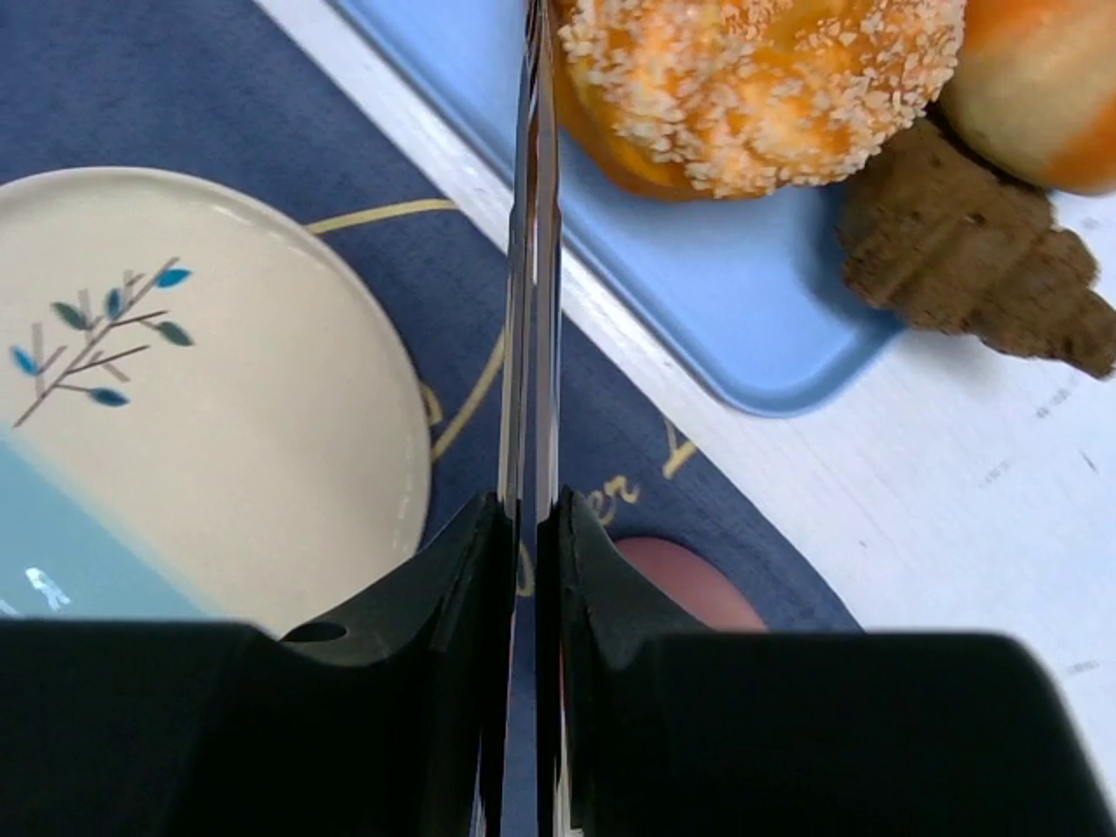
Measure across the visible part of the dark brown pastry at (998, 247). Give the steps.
Real size ≈ 4.8 cm
Edges: (946, 332), (1035, 189)
Size in the image = √((1035 − 946)² + (332 − 189)²) = 168 px
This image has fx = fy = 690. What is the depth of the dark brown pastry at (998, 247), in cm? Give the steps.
Distance = focal length × real size / size in the image = 690 × 4.8 / 168 = 19.7 cm
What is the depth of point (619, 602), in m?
0.086
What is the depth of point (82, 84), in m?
0.233
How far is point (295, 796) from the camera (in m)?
0.041
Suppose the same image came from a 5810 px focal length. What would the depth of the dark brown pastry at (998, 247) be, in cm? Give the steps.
Distance = focal length × real size / size in the image = 5810 × 4.8 / 168 = 166.0 cm
